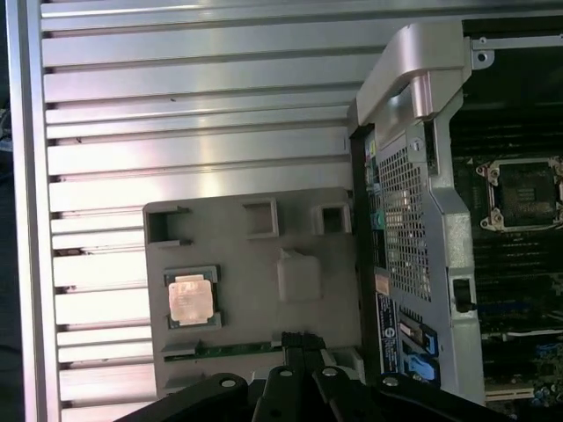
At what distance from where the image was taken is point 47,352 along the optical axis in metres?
0.359

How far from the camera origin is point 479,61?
0.213 metres

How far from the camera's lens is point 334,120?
0.377m

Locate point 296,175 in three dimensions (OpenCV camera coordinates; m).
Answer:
(0.017, -0.043, 0.373)

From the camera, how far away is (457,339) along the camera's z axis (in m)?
0.203

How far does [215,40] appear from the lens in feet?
1.238

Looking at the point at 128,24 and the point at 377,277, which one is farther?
the point at 128,24

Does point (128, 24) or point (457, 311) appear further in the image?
point (128, 24)

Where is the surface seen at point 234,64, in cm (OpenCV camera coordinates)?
(-5.1, -16.4, 37.7)

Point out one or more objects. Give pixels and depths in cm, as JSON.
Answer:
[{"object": "cpu", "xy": [190, 297], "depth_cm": 34.5}]

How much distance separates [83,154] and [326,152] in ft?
0.857

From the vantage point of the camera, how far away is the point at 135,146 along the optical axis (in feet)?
1.217

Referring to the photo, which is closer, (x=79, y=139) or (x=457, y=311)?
(x=457, y=311)

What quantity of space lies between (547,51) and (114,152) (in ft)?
1.254

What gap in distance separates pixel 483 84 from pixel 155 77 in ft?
1.059

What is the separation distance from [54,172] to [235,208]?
0.198 meters

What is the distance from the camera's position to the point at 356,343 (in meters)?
0.363

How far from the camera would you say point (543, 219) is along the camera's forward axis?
36.0cm
